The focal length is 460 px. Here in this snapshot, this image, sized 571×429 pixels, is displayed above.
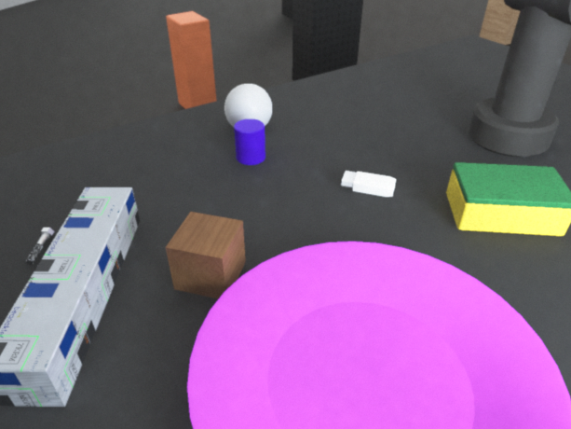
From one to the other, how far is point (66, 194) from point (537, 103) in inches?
19.58

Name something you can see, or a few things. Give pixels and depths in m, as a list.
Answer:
- ball (248, 104): 0.523 m
- box (61, 304): 0.298 m
- cylinder (250, 141): 0.485 m
- bolt (40, 243): 0.391 m

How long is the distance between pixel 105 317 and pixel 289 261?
0.142m

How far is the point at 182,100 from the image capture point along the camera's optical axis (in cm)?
210.6

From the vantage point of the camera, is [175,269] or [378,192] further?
[378,192]

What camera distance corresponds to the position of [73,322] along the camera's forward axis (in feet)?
0.959

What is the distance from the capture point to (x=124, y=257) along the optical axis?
38.5cm

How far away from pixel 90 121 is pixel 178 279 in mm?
1892

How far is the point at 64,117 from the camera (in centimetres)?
205.2

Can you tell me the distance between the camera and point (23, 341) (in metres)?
0.275

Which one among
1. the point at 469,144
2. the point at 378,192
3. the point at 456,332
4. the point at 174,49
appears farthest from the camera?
the point at 174,49

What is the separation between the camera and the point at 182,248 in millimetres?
333

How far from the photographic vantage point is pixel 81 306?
0.304 meters

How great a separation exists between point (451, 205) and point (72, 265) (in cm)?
33.2

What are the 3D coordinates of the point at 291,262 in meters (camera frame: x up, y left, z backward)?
(-0.037, -0.004, -0.357)

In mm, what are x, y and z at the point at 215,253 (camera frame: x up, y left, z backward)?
(-28, 50, -329)

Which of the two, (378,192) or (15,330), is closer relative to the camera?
(15,330)

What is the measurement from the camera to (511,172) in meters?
0.427
